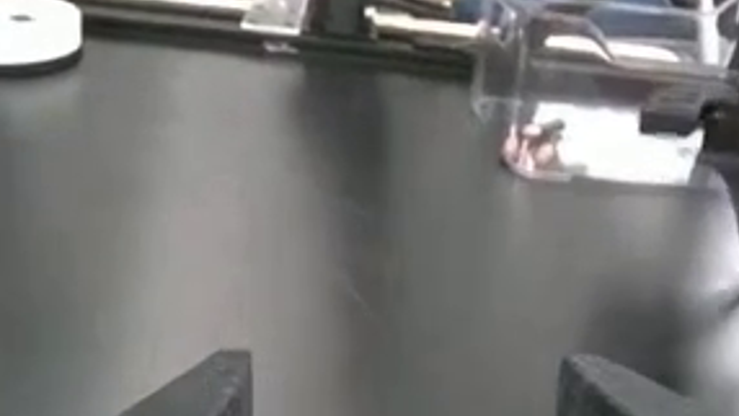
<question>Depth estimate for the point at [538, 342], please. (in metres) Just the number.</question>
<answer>0.469</answer>
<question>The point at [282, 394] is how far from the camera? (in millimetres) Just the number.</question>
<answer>400</answer>
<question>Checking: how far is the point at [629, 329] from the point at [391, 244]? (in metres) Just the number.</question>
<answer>0.156</answer>
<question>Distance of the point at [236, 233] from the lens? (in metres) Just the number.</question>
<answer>0.540</answer>
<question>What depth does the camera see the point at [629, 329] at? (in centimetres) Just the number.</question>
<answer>49.0</answer>
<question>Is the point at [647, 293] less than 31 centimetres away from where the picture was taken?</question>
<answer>nope</answer>
